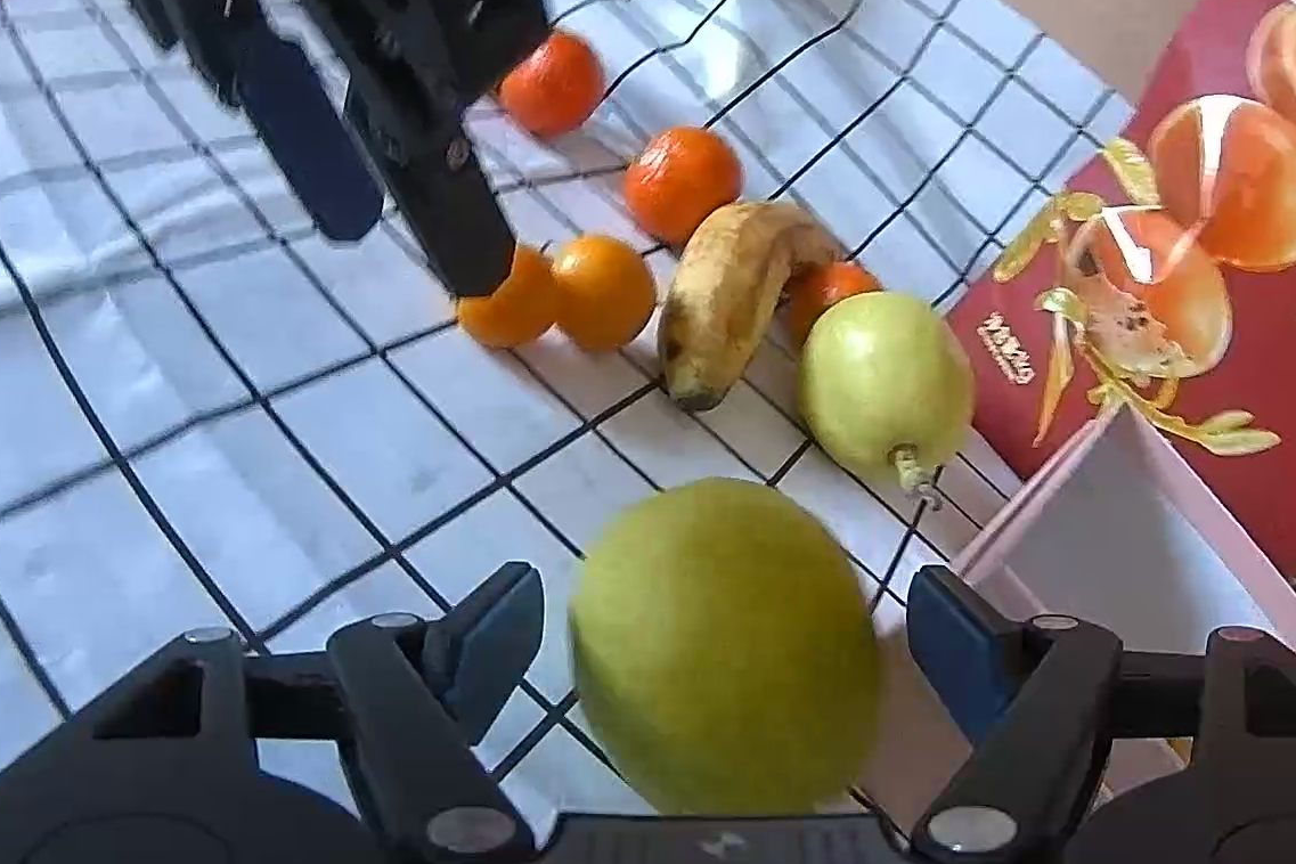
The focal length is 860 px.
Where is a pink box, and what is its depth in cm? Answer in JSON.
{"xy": [1114, 534], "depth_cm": 31.9}
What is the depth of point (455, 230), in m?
0.14
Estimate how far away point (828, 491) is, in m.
0.28
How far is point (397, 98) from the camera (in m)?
0.12
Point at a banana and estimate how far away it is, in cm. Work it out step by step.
Location: (734, 271)
Opposite edges: (681, 258), (766, 329)
Size in the image = sqrt((766 - 681)^2 + (329 - 258)^2) = 111 px
Actual size: about 3.7 cm
Depth = focal length * actual size / size in the image = 860 * 3.7 / 111 = 28.7 cm
